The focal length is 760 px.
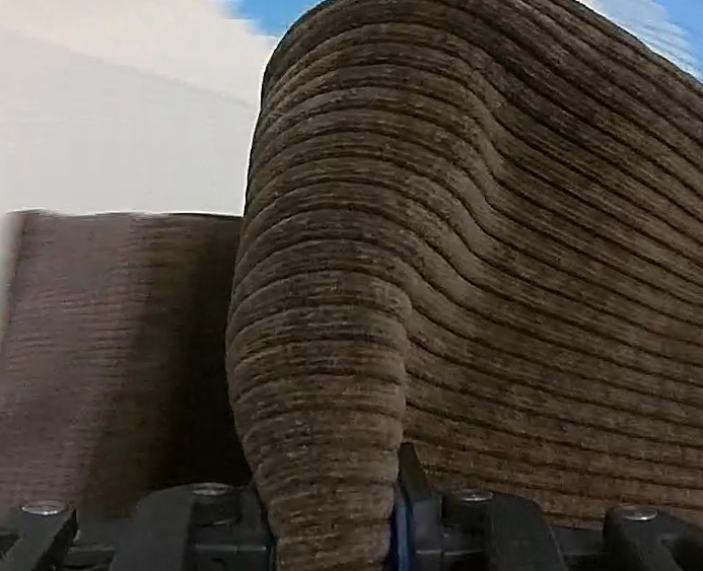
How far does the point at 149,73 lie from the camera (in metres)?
0.31

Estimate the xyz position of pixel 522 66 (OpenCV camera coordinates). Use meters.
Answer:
(0.034, -0.043, 0.143)

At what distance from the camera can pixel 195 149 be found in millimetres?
301

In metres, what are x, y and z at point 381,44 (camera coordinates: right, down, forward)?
(0.006, -0.046, 0.140)

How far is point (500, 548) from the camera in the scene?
83mm

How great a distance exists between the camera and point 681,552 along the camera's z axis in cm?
8.1

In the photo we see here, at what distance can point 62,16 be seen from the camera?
303 mm

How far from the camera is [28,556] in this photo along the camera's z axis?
0.256 ft

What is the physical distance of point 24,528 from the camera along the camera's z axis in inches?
3.32

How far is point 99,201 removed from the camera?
270 mm

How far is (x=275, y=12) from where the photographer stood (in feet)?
1.19
